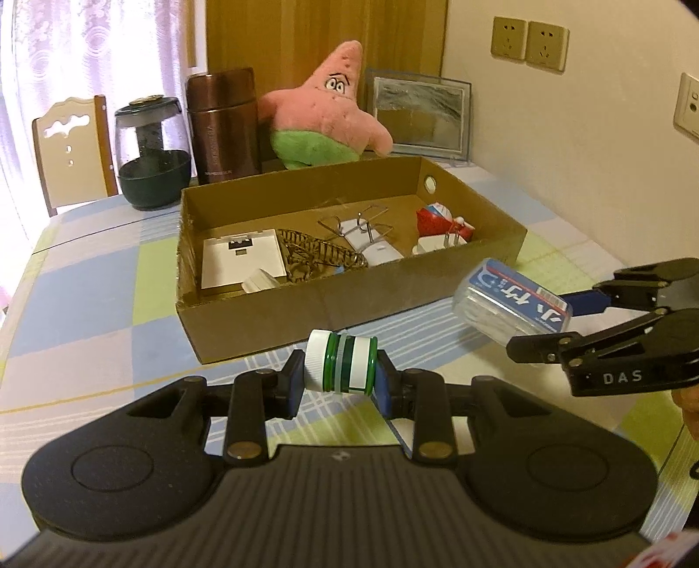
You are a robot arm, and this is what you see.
Is the open cardboard box at (x=306, y=306) at less than 0.1 metres from the camera? Return a boolean. false
Quick one: depth of the pink star-shaped plush toy at (x=328, y=108)? Use meters. 0.454 metres
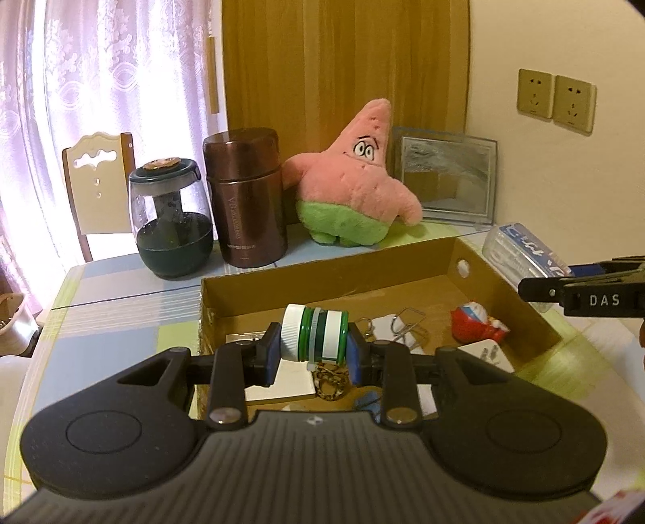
Is the cardboard box at (x=323, y=277) at less than 0.5 metres from the camera? Return a boolean. true
Quick one: depth of the small green-and-white bottle at (x=315, y=338)? Use meters. 0.127 metres
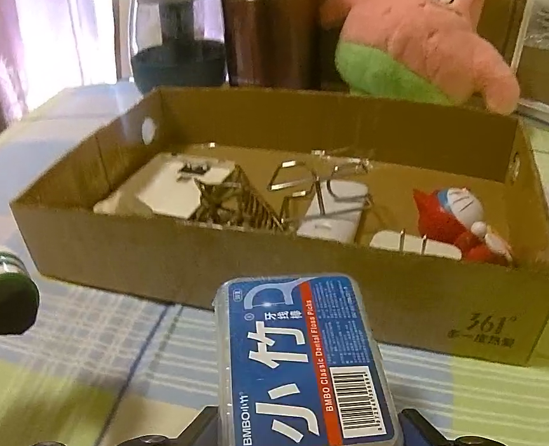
Is the surface at (x=531, y=337) at less than 0.11 metres from the camera? Return a boolean. false
Quick one: depth of the surface at (x=192, y=47)? Use meters. 0.561 metres
